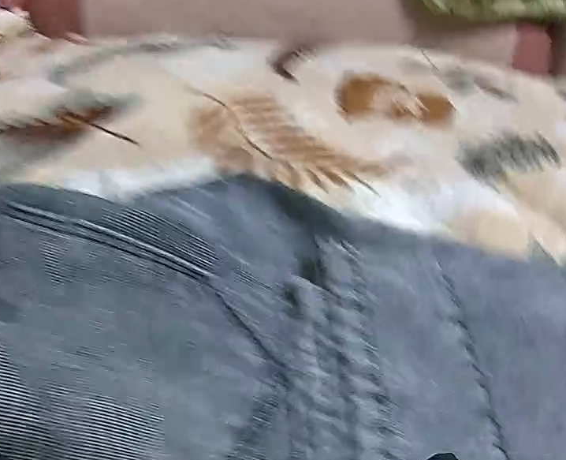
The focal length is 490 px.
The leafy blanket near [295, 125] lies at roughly 381 mm from the camera.
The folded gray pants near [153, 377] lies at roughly 161 mm from the camera.
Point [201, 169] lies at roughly 309 mm from the camera.
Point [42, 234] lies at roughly 175 mm from the camera.
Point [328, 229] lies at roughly 249 mm from the camera.
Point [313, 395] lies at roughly 176 mm from the camera.
